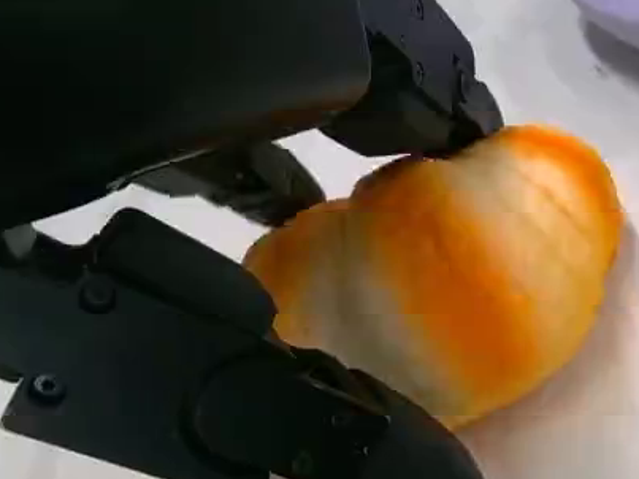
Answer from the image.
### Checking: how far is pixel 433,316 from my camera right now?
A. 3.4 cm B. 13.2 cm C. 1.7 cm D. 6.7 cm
B.

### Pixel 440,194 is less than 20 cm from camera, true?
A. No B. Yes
B.

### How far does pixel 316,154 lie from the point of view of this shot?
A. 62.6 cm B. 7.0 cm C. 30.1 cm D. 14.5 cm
C.

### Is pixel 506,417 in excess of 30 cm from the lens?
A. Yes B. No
B.

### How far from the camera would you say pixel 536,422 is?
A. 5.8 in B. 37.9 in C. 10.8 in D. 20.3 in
A.

